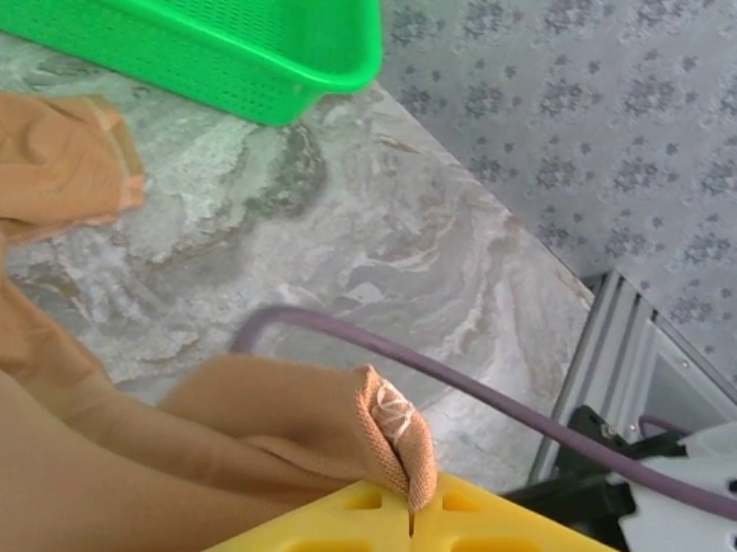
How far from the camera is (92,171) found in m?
0.397

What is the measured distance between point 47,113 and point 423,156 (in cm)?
34.0

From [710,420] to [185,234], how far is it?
23.68 inches

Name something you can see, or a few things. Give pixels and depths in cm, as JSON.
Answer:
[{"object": "t-shirt", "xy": [2, 421], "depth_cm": 25.3}]

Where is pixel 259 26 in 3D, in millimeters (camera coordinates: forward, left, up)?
(567, 103, 236)

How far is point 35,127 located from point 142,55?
9.1cm

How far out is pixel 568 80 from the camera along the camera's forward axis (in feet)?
1.968

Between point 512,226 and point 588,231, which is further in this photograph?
point 588,231

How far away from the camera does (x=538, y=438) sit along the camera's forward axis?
506 mm

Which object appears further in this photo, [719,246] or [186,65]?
[719,246]

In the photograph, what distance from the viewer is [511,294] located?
576 millimetres

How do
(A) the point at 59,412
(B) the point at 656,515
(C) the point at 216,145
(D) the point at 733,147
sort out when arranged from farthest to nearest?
(D) the point at 733,147 → (C) the point at 216,145 → (A) the point at 59,412 → (B) the point at 656,515

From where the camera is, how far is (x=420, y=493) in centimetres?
7.9

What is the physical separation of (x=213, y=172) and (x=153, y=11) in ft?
0.409

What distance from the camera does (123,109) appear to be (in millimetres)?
453

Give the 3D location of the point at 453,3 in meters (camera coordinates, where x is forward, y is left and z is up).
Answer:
(0.615, -0.089, 0.283)

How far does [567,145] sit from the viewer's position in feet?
2.097

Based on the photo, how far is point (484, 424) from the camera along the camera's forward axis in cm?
48.3
